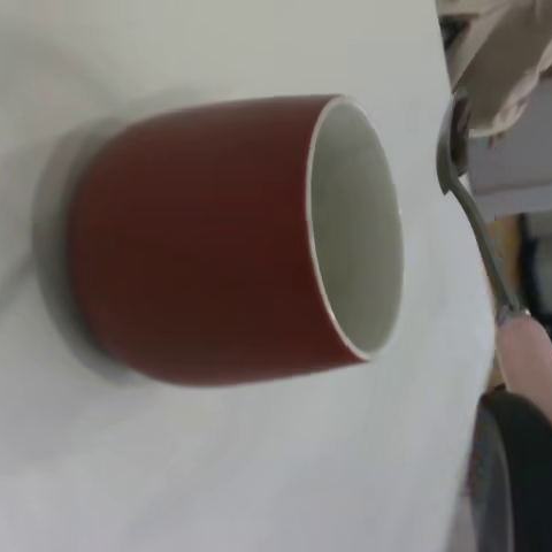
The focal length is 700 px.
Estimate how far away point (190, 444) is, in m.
0.276
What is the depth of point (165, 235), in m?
0.196
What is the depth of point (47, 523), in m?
0.213
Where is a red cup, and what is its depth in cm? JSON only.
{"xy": [236, 224], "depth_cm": 18.8}
